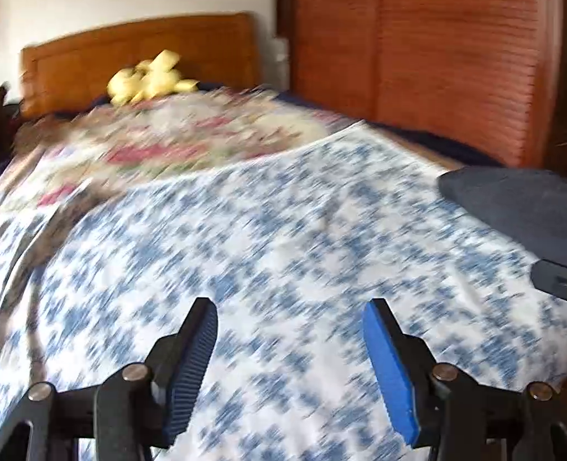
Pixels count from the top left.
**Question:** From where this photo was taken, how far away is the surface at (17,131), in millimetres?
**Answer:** 1252

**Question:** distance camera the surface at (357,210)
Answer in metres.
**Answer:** 0.655

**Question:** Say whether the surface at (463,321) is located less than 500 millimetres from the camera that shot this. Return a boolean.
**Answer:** True

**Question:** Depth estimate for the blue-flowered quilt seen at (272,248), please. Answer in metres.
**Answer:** 0.562

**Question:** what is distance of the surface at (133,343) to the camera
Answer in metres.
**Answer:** 0.382

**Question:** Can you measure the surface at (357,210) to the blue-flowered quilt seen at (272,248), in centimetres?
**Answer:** 19.9

